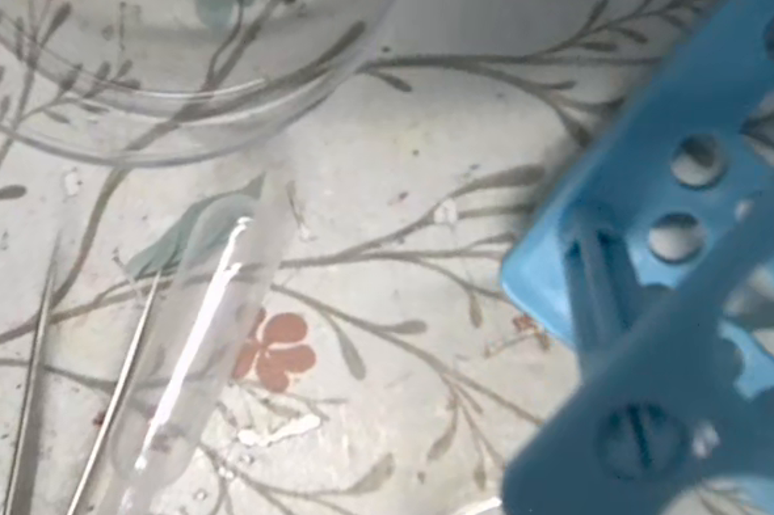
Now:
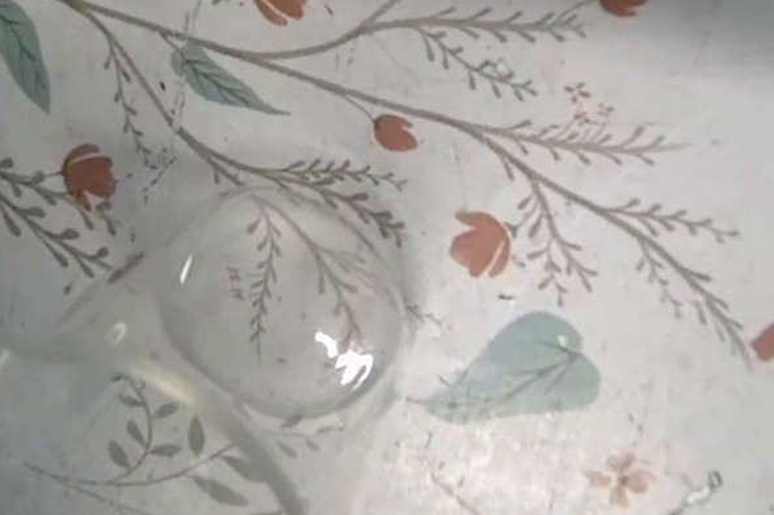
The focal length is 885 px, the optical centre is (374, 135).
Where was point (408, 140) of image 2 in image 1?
out of view
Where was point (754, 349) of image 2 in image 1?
out of view
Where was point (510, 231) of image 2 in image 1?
out of view
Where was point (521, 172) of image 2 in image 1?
out of view
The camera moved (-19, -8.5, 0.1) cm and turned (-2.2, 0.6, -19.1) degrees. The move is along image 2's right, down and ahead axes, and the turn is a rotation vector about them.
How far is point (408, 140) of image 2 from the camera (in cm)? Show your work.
Same point in image 1: out of view, so can't triangulate
Depth ≈ 15.8 cm
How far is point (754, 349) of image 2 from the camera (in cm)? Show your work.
Same point in image 1: out of view, so can't triangulate
Depth ≈ 15.3 cm
